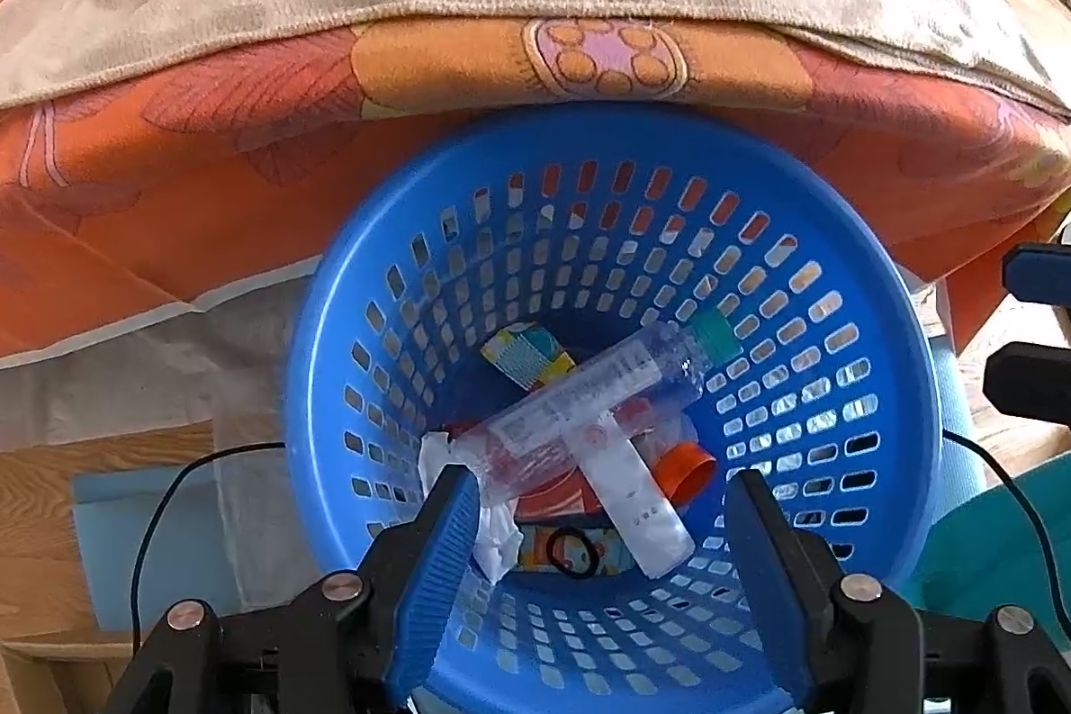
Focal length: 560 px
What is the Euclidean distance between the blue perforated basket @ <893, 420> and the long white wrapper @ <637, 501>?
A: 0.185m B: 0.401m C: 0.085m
A

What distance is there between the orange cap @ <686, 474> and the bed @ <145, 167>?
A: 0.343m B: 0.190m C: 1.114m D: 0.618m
A

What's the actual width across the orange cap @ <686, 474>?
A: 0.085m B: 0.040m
B

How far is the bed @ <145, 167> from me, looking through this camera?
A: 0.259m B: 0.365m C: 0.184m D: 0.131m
D

